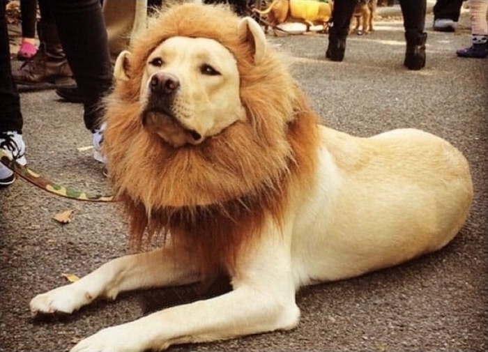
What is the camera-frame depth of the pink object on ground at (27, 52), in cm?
507.0
